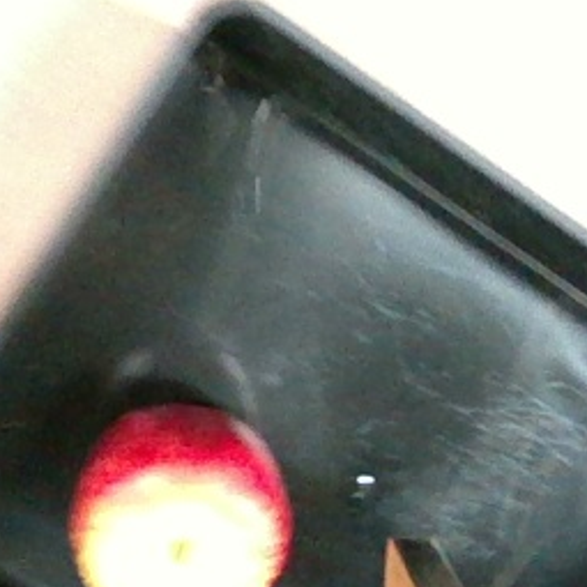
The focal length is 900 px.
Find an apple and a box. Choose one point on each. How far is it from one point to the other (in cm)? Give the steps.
Apple: pixel (178, 519), depth: about 28.6 cm
Box: pixel (496, 376), depth: about 34.6 cm
Gap across the image: about 12.9 cm
Depth gap = 34.6 - 28.6 = 6.0 cm
Straight-line distance = sqrt(gap across the image^2 + depth gap^2) = sqrt(12.9^2 + 6.0^2) = 14.2 cm
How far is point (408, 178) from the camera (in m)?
0.329
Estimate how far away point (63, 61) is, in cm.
32.1
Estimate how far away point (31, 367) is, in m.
0.344
